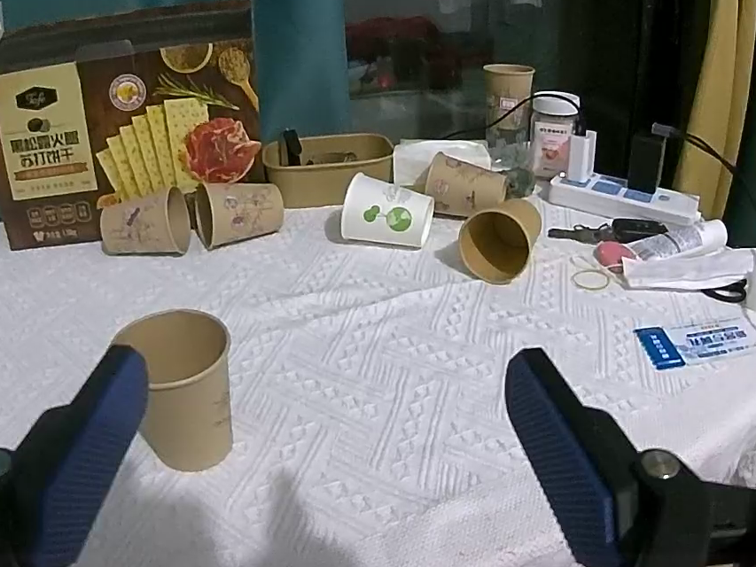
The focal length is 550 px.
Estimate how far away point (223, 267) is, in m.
0.56
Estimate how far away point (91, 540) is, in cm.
25.3
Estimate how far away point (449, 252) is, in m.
0.55
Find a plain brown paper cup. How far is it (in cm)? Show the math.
Position in the image: (499, 236)
Edge pixels: (491, 208), (515, 278)
Size in the image = √((515 − 491)² + (278 − 208)²) = 74 px
Physical size ≈ 7.3 cm
Depth = focal length × physical size / size in the image = 550 × 7.3 / 74 = 54.3 cm
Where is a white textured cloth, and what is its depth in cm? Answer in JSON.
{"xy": [376, 512], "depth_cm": 27.7}
